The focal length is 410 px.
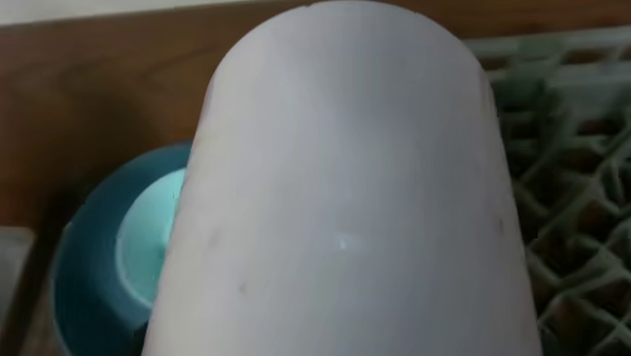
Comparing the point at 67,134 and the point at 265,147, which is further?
the point at 67,134

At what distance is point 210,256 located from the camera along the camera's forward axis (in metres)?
0.072

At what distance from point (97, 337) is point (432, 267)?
0.214ft

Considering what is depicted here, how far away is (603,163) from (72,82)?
0.572 metres

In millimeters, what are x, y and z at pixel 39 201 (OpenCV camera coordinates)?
(-297, 25, 450)

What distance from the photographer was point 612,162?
0.311 m

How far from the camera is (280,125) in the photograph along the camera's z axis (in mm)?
77

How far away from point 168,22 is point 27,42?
0.209m

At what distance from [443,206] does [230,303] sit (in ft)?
0.129

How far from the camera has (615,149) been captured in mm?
313

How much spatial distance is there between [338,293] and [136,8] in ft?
1.887

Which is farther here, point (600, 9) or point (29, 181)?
point (29, 181)

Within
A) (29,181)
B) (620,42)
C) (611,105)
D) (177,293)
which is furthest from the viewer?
(29,181)

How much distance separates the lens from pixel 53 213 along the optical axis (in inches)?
16.78

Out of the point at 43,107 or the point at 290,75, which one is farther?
the point at 43,107

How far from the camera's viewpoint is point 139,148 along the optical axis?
449 millimetres

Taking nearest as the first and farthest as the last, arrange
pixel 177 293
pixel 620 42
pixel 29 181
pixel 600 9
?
pixel 177 293, pixel 620 42, pixel 600 9, pixel 29 181

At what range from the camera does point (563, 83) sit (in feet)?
0.995

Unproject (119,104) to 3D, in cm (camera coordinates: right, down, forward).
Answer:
(-22.6, -8.5, 48.1)

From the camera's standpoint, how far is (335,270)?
64 millimetres

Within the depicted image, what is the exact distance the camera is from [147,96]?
476mm

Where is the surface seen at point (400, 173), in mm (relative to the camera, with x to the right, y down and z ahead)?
(15, -1, 71)

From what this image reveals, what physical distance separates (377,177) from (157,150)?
34.2 cm
